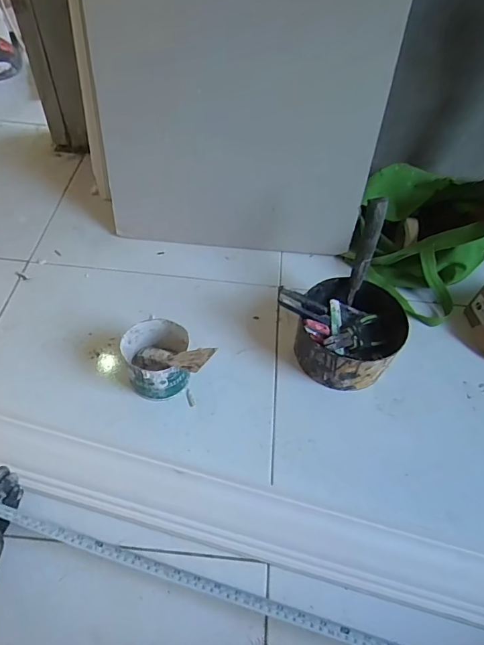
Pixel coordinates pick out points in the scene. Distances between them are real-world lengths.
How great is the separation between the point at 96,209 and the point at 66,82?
0.959 ft

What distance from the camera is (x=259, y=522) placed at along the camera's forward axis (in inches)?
22.75

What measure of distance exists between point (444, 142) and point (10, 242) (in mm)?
988

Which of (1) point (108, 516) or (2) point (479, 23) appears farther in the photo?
(2) point (479, 23)

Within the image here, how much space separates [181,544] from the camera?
549 millimetres

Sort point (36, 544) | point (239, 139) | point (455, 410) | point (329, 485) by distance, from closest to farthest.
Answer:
point (36, 544) → point (329, 485) → point (455, 410) → point (239, 139)

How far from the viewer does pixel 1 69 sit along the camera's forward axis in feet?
4.357

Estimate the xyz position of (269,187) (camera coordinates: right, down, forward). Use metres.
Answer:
(0.053, -0.262, 0.863)

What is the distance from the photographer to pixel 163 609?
50.4cm

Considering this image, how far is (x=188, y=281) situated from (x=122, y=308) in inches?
5.45

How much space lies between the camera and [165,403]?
0.682 meters

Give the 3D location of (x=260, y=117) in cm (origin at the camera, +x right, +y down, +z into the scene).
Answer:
(3.3, -37.4, 82.0)

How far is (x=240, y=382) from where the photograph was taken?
71.2cm

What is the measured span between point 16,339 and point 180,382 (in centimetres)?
31.4

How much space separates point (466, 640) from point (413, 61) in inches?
42.35

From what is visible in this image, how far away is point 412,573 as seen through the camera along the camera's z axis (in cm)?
54.4

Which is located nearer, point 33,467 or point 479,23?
point 33,467

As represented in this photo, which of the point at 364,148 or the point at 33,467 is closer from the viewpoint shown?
the point at 33,467

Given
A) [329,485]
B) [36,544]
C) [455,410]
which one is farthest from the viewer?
[455,410]

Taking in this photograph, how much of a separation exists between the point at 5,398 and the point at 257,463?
407 mm

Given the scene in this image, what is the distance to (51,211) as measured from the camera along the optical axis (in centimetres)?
96.5

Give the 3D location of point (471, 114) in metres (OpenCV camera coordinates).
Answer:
(0.491, -0.444, 0.960)

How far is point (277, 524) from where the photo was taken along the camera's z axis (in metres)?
0.576
